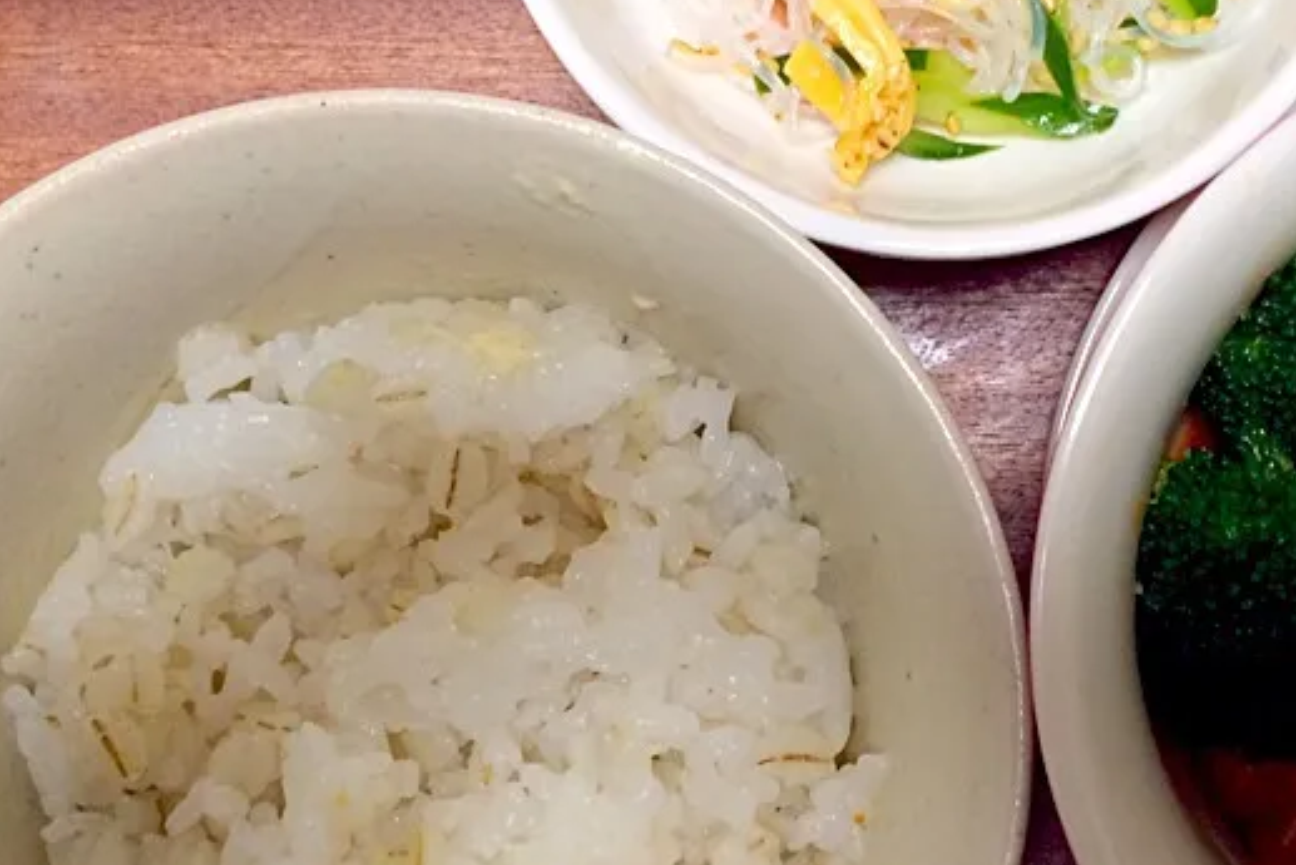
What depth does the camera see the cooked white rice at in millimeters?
204

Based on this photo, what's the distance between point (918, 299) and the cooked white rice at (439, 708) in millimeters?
66

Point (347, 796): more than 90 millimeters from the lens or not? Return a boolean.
true

